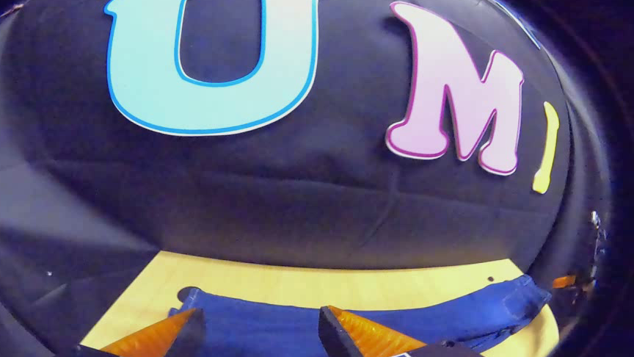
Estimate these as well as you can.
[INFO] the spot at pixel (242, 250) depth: 47 cm
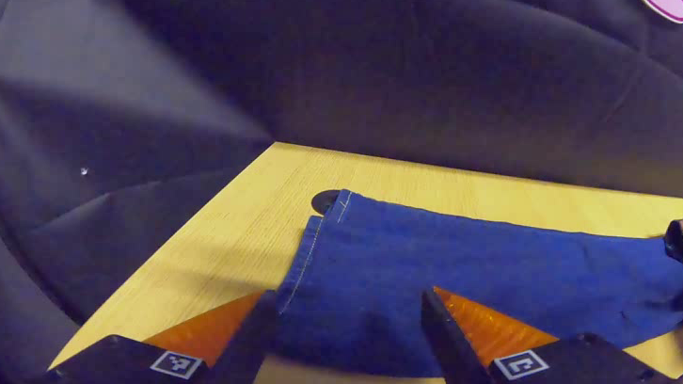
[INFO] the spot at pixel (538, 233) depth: 30 cm
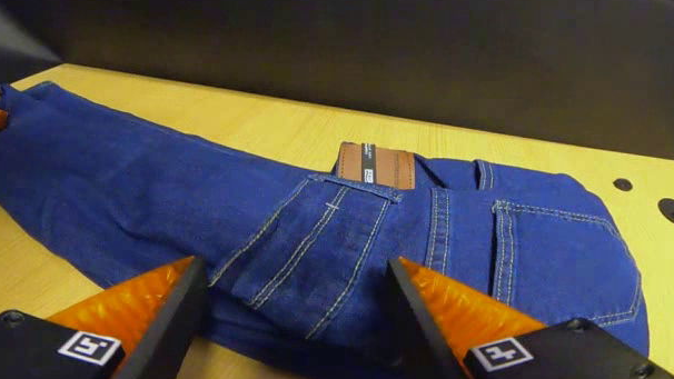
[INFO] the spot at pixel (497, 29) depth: 30 cm
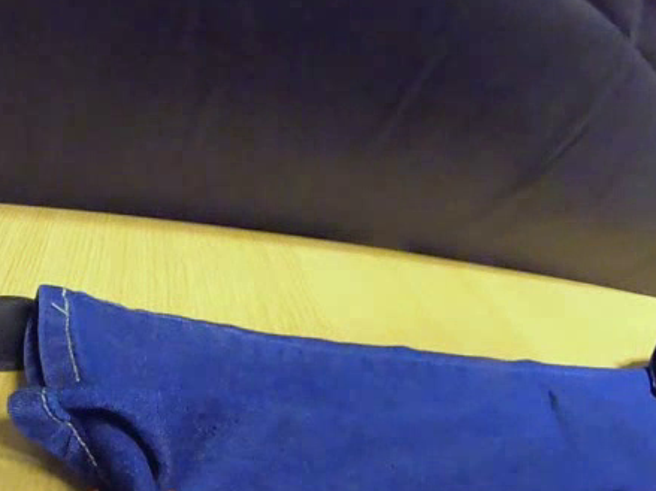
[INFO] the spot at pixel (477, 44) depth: 26 cm
